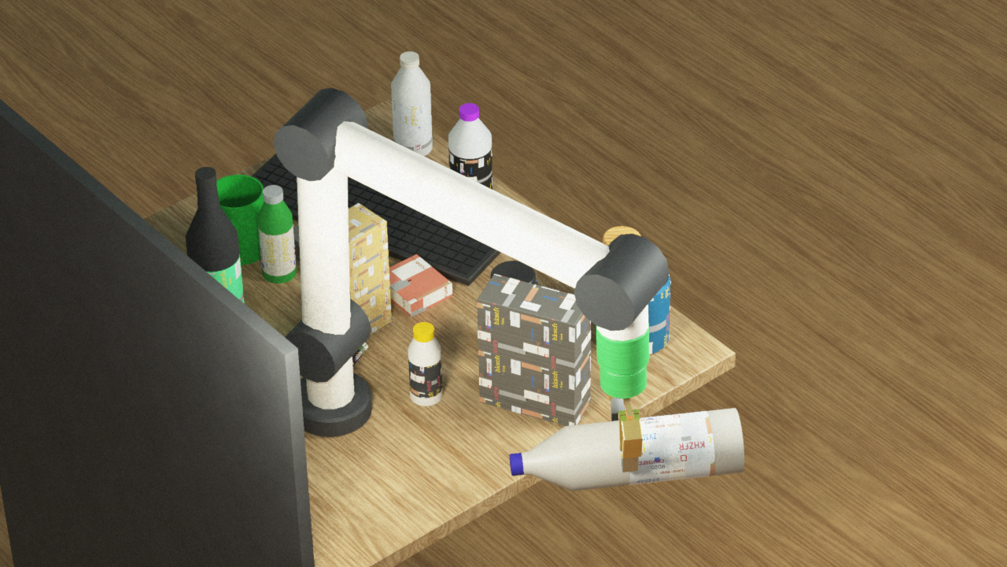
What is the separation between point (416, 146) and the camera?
4732 mm

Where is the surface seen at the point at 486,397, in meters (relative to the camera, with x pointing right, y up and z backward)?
(-0.024, -0.164, -4.284)

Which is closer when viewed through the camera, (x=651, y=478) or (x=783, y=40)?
(x=651, y=478)

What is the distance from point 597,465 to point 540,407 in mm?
301

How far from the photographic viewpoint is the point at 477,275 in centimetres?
451.1

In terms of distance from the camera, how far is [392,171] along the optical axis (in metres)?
3.893

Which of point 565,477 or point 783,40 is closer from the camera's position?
point 565,477

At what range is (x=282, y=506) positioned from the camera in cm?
389.7

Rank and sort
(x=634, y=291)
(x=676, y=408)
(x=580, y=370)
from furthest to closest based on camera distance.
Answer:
(x=676, y=408) > (x=580, y=370) > (x=634, y=291)

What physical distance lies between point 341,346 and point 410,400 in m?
0.193

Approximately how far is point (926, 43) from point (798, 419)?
1.209 meters

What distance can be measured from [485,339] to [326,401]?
24.5cm

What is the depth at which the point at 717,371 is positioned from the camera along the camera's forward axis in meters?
4.368

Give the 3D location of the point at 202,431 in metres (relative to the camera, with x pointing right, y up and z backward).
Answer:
(-0.405, -0.200, -4.002)

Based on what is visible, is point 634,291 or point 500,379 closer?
point 634,291

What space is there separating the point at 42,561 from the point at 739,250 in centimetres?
160.1

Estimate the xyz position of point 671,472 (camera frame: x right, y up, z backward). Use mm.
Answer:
(225, -253, -3985)

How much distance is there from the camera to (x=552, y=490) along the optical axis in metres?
5.181

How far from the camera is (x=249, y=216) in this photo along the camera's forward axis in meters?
4.492

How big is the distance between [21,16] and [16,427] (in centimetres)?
194.0

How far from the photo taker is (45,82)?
613.7 cm

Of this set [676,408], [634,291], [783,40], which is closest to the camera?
[634,291]

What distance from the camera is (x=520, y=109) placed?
6.042m
